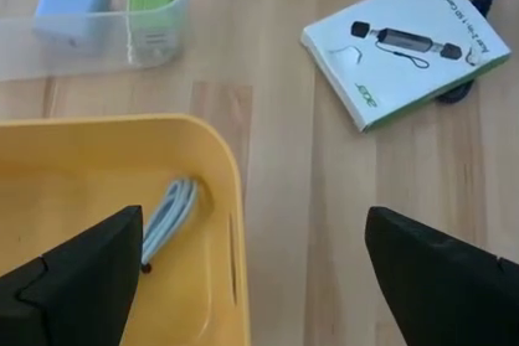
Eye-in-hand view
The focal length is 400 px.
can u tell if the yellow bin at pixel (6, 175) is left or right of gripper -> Left for the yellow bin at pixel (6, 175).
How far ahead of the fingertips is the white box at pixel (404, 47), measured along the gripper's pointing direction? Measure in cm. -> Estimated 19.3 cm.
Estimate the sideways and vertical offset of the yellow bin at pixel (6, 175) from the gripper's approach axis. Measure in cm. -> Move the gripper 15.0 cm to the left and 4.7 cm down.
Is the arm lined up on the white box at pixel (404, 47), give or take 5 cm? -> nope
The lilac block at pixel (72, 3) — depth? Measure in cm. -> 26.7 cm from the camera.
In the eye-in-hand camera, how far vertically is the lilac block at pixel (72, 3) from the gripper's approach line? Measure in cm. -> Target offset 5.9 cm up.
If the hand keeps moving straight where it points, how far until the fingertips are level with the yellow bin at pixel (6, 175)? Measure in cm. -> 14.3 cm ahead.
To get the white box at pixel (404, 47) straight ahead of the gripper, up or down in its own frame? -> In the gripper frame, pointing straight at the white box at pixel (404, 47) requires the gripper to move up.
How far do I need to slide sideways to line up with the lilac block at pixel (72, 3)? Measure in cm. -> Best guess: 11.0 cm to the left.
